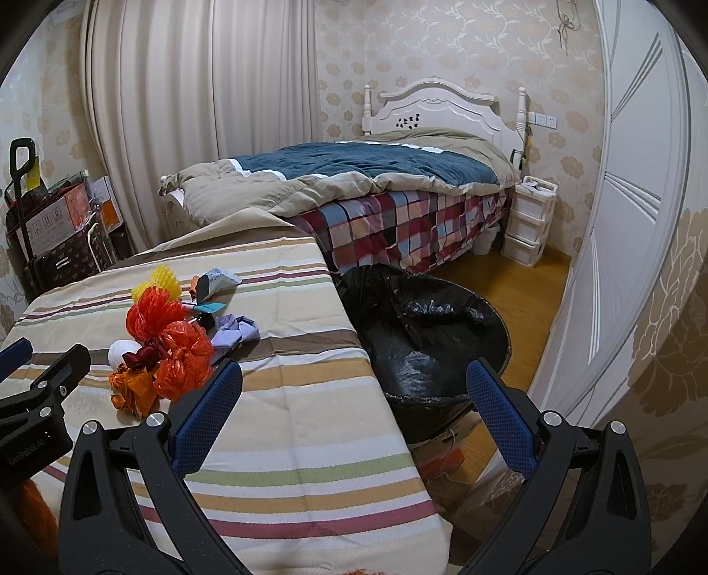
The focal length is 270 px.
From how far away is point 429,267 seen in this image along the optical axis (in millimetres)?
1107

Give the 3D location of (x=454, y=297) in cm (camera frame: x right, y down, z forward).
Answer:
(17.4, 2.0, 45.6)

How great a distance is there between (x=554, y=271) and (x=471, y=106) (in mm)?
1387

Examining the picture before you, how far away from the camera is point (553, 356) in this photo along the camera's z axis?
27.02 inches

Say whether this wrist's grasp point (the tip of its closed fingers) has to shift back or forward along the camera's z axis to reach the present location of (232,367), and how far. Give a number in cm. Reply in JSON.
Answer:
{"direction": "back", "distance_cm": 2.7}

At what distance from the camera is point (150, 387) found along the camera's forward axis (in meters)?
0.17

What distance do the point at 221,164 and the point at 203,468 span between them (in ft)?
4.24

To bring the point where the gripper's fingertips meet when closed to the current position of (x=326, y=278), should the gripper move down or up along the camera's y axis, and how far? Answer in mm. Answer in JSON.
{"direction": "up", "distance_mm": 45}

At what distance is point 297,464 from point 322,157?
1.39m

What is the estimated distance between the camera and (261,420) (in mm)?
185

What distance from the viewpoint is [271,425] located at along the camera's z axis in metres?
0.18

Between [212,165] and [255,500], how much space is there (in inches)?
51.79

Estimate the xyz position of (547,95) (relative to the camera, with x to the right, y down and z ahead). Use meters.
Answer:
(1.361, -1.342, 1.204)

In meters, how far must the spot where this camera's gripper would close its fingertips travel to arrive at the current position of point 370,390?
0.10

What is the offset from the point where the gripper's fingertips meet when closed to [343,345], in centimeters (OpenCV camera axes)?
(-1.2, 2.0, 12.5)

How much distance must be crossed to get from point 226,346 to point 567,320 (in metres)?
0.98

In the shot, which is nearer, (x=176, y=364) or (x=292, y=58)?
(x=176, y=364)

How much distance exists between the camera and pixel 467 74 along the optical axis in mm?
1544

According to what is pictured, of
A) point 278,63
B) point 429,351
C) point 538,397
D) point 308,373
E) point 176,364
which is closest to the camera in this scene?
point 176,364

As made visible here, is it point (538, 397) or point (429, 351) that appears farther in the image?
point (538, 397)

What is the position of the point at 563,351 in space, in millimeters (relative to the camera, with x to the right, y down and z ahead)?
(564, 180, 567)

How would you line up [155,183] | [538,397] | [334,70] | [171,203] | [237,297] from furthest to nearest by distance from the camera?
[334,70] > [155,183] > [171,203] > [538,397] > [237,297]

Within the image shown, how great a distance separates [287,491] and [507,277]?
1713mm

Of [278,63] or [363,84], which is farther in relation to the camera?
[363,84]

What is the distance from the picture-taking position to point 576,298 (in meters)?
0.70

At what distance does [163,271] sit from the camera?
0.30 meters

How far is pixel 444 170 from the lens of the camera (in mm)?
1034
